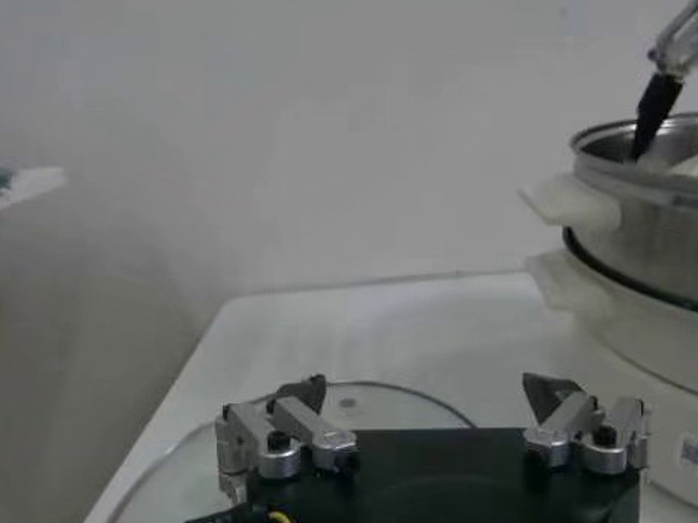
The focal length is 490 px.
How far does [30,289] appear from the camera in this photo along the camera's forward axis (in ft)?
2.327

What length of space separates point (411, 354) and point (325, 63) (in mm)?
347

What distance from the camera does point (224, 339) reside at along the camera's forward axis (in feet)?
1.923

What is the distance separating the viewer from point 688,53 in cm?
29.0

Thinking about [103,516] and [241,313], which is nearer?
[103,516]

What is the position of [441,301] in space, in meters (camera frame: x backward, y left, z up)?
(-0.608, -0.117, -0.050)

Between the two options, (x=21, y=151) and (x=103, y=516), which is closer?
(x=103, y=516)

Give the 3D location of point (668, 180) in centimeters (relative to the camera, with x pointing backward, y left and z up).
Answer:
(-24.0, -16.7, 4.3)

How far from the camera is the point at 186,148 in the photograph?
2.060 feet

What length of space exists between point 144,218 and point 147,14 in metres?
0.242

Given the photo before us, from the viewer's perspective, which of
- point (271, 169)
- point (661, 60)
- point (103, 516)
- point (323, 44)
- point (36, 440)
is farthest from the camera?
point (36, 440)

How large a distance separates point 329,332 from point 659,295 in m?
0.372

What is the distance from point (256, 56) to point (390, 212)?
0.245m

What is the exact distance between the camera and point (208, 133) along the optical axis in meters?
0.619

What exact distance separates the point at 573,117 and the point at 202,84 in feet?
1.471

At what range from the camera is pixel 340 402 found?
0.435m

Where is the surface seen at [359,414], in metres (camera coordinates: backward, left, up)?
(-0.418, -0.010, -0.130)

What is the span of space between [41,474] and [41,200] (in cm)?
47.0

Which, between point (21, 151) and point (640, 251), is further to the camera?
point (21, 151)

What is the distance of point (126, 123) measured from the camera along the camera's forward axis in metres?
0.620

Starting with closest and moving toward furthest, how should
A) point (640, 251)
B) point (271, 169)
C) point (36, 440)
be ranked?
point (640, 251), point (271, 169), point (36, 440)

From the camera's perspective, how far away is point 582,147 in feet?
1.146

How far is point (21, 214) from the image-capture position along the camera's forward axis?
670 mm
